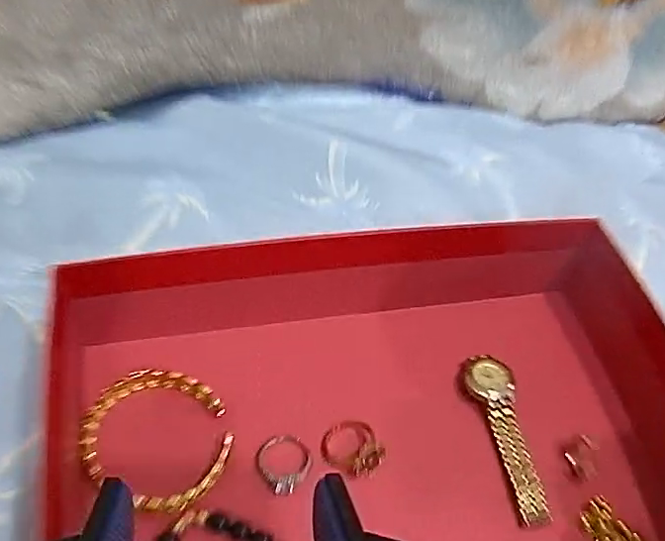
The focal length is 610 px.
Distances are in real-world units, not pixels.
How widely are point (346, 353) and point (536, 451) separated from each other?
3.58 inches

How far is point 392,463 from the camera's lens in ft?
0.734

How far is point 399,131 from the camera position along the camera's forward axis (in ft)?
1.128

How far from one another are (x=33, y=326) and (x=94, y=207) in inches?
2.89

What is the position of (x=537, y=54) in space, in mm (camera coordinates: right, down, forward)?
(134, -137, 356)

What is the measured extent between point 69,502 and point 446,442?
0.471 feet

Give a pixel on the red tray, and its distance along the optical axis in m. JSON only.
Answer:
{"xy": [320, 255], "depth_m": 0.240}

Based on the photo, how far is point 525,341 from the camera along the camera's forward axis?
0.274 m

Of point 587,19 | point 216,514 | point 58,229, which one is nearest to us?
point 216,514

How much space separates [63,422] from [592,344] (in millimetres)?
236

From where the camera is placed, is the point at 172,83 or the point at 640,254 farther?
the point at 172,83

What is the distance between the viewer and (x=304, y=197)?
0.982 feet

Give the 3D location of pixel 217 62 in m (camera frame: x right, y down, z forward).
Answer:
(-0.064, -0.123, 0.341)

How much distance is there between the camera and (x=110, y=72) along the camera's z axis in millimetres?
333

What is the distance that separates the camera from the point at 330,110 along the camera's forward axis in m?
0.351

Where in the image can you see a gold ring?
(354,448)

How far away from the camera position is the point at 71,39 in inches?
12.09

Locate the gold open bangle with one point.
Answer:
(156,433)

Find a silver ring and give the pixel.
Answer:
(282,465)

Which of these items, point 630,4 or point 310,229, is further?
point 630,4

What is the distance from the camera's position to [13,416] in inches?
8.40
